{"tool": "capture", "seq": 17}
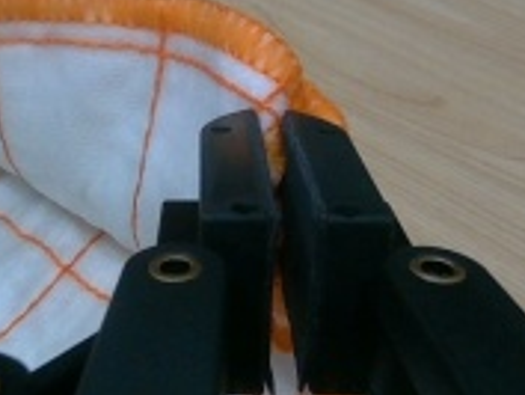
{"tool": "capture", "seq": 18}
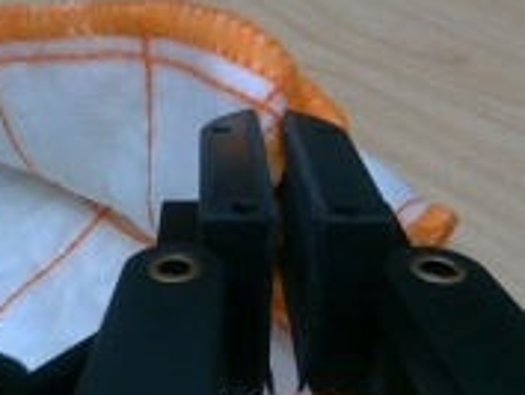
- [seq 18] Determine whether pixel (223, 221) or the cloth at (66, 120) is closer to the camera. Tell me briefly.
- Pixel (223, 221) is nearer.
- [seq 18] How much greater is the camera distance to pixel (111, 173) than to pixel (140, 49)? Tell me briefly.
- Depth difference is 4.5 centimeters.
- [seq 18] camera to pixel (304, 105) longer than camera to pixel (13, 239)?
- Nope
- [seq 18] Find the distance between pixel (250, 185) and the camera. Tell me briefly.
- The camera is 8.1 centimeters from pixel (250, 185).
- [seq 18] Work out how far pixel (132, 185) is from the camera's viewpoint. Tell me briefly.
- Around 15.5 centimeters.
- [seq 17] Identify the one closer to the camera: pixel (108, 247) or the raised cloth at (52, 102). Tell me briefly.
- The raised cloth at (52, 102) sits closer.
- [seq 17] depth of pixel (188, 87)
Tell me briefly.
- About 10.8 centimeters.
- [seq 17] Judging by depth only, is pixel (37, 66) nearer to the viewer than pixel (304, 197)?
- Nope
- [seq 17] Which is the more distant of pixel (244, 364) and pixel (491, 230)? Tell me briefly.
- Pixel (491, 230), by depth.
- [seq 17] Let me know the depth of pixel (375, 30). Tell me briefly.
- 29.1 centimeters or so.
